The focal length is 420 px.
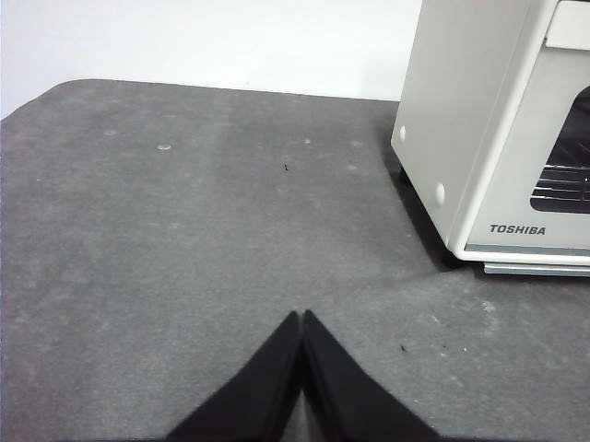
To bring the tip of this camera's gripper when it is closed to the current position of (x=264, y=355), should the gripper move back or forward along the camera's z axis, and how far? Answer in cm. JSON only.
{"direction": "back", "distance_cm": 2.9}

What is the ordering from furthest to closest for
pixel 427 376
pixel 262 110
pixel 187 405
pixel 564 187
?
1. pixel 262 110
2. pixel 564 187
3. pixel 427 376
4. pixel 187 405

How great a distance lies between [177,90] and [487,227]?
54.4 centimetres

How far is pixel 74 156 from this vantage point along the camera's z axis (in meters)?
0.455

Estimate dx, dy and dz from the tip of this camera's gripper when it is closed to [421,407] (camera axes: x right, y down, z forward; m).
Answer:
(0.067, 0.076, 0.116)

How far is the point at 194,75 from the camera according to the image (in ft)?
2.274

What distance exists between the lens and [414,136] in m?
0.403

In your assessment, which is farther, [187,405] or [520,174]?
[520,174]

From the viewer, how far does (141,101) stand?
0.618 meters

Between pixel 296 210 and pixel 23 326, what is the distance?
233mm

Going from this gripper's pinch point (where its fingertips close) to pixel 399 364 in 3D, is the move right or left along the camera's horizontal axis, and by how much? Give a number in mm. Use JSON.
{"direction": "right", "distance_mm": 60}

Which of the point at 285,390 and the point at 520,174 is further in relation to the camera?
the point at 520,174

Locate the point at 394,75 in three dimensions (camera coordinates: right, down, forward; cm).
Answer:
(15.6, -24.7, 71.0)

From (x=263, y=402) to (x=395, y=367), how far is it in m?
0.203

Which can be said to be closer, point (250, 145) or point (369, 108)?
point (250, 145)

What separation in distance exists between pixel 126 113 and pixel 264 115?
0.618 feet

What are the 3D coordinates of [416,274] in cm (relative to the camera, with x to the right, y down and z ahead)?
(9.2, 4.3, 33.7)

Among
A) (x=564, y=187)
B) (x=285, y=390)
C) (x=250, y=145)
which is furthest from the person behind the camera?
(x=250, y=145)

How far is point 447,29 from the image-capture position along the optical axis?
33.6 centimetres

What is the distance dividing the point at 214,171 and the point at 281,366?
38.7 cm

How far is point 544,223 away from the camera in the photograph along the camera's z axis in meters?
0.300

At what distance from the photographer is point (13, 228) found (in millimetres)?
341

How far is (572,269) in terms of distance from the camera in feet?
1.062

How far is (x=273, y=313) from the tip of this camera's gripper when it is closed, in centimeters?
17.0

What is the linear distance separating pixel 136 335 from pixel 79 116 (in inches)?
15.84

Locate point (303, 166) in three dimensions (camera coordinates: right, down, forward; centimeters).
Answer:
(0.2, -6.5, 48.6)

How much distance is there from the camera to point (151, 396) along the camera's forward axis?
0.229m
